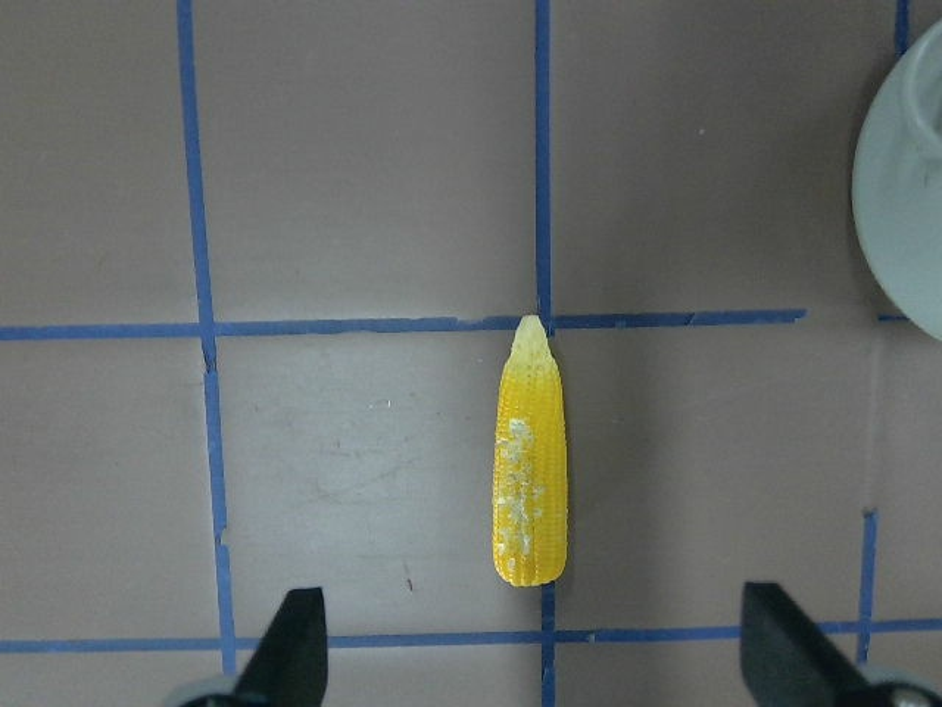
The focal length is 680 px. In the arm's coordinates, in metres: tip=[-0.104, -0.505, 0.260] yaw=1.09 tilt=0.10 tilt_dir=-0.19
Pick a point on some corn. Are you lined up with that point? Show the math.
Corn: pixel (530, 470)
Going straight down, the gripper lands at: (483, 365)
Error right in the picture: about 0.026 m
Error up in the picture: about -0.059 m
Picture right, in the arm's axes = (cos(yaw), sin(yaw)) = (cos(1.09), sin(1.09)) = (0.462, 0.887)
Picture up, in the arm's axes = (-sin(yaw), cos(yaw)) = (-0.887, 0.462)
Move = error right * picture right + error up * picture up = 0.026 * (0.462, 0.887) + (-0.059) * (-0.887, 0.462) = (0.064, -0.004) m
Goal = tip + move = (-0.104, -0.505) + (0.064, -0.004) = (-0.040, -0.509) m
Distance to move = sqrt(0.064^2 + (-0.004)^2) = 0.064 m
Lined up (within 0.02 m)? 0.064 >= 0.02, so no
